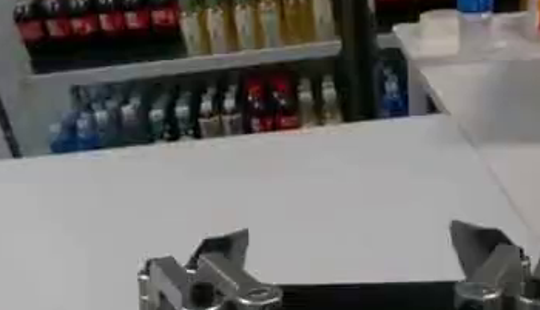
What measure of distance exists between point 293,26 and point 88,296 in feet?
3.404

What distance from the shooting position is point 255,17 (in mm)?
1359

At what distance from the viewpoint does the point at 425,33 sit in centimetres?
107.3

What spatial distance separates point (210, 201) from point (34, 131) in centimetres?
111.3

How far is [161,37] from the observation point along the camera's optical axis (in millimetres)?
1422

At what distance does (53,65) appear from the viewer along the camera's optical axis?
1445mm

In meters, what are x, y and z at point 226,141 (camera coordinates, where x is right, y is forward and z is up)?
(-0.059, 0.722, 0.020)

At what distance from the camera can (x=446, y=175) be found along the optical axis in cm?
55.6

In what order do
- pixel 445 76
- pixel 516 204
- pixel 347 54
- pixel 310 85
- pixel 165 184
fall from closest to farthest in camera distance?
pixel 516 204 → pixel 165 184 → pixel 445 76 → pixel 347 54 → pixel 310 85

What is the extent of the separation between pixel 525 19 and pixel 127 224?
101.6cm

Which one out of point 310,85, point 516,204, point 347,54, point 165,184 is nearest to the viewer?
point 516,204

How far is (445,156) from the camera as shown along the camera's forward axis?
23.32 inches

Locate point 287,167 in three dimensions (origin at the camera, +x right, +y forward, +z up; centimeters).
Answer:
(2.4, 62.8, -1.5)

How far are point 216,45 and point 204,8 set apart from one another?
10.3cm

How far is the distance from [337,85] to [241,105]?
287 mm

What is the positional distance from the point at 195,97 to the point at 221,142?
2.850 feet

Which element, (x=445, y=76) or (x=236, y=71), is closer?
(x=445, y=76)

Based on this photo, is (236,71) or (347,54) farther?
(236,71)

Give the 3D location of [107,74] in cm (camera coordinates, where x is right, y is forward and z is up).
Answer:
(-42.9, 140.4, 21.6)

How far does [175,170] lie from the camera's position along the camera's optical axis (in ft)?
2.186

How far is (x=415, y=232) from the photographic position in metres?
0.476

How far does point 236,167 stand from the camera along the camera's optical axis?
2.126ft

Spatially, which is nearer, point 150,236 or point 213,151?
point 150,236
